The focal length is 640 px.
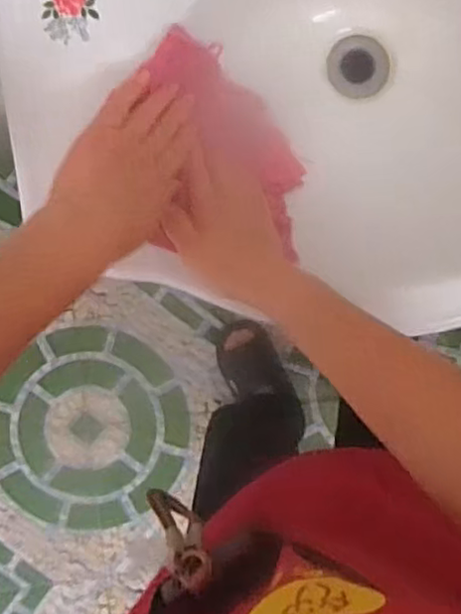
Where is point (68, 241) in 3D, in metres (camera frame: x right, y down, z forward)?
(-0.096, -0.041, 0.384)

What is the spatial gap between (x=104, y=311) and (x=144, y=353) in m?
0.117

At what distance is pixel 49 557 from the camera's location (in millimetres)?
1377

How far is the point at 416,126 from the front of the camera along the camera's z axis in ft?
1.951

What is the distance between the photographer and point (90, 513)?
1.377m

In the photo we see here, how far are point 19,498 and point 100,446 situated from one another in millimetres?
179

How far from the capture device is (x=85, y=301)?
124.1 centimetres

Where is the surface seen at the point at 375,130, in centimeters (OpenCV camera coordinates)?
(14.5, -17.8, 61.0)

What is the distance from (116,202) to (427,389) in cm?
23.0

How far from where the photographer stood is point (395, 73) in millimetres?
582

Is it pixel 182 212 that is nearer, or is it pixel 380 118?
pixel 182 212

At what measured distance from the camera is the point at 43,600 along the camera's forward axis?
1386mm

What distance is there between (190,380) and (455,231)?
31.00 inches

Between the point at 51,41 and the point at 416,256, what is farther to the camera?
the point at 416,256

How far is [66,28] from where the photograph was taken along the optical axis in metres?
0.468

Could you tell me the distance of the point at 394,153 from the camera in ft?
2.007

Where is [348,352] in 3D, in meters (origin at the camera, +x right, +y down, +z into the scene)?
(0.076, 0.026, 0.414)

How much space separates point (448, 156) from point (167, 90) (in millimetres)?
285

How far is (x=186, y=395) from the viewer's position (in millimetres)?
1313

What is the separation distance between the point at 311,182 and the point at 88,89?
253 mm
